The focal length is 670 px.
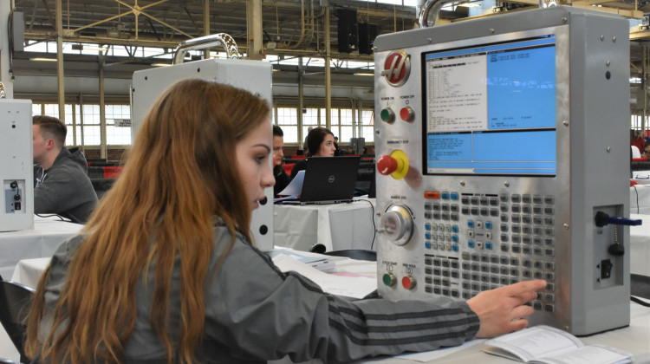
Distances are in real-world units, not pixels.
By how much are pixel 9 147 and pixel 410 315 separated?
2548mm

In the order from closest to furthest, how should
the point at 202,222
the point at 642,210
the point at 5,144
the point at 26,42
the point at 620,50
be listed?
1. the point at 202,222
2. the point at 620,50
3. the point at 5,144
4. the point at 642,210
5. the point at 26,42

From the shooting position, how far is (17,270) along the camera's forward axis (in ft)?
7.98

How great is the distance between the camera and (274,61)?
1759 cm

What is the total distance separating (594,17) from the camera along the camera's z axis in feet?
3.42

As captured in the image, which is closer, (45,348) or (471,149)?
(45,348)

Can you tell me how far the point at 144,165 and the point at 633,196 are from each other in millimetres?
4234

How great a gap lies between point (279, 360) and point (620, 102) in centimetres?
68

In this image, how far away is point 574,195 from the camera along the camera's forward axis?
103 centimetres

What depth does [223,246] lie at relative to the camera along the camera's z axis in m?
0.89

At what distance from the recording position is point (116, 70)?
15953 millimetres

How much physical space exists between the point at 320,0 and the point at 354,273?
38.1 feet

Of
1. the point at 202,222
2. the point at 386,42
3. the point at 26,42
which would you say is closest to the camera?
the point at 202,222

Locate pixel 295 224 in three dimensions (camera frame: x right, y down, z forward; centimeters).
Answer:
(-19, 26, 424)

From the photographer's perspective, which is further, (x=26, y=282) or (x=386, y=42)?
(x=26, y=282)

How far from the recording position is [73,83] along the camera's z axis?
1559 centimetres

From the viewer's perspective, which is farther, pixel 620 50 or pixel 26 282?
pixel 26 282

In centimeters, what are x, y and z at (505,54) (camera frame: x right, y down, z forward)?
(30, -21, 112)

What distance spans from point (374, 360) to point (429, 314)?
0.11 m

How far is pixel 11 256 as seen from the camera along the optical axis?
286 centimetres

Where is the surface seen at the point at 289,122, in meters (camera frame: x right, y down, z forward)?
(-0.99, -1.68, 19.03)

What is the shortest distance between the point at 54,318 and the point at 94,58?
1579 cm

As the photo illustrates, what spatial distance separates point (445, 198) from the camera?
1215 mm
